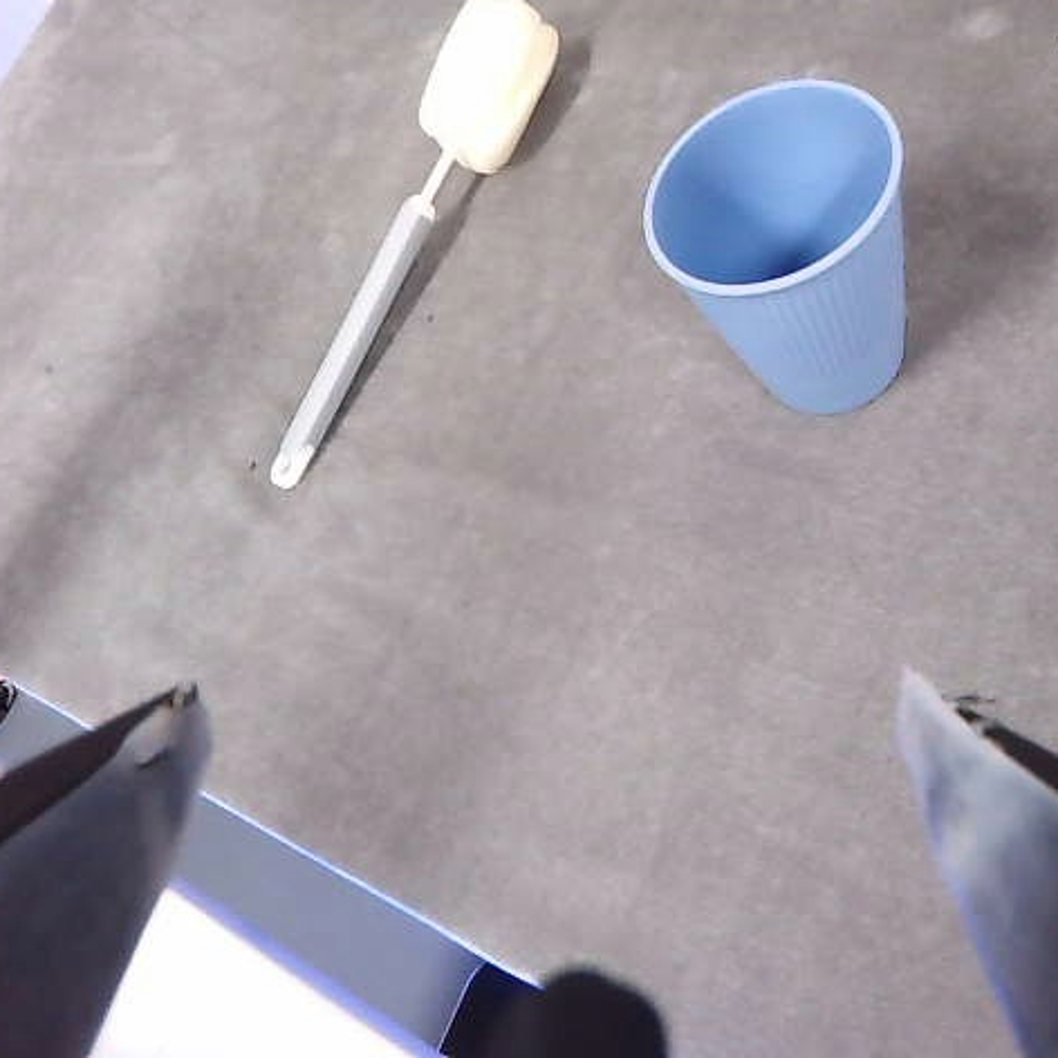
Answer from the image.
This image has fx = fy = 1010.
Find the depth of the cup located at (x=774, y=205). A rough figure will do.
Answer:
38 cm
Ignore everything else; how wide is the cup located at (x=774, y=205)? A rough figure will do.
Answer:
8 cm
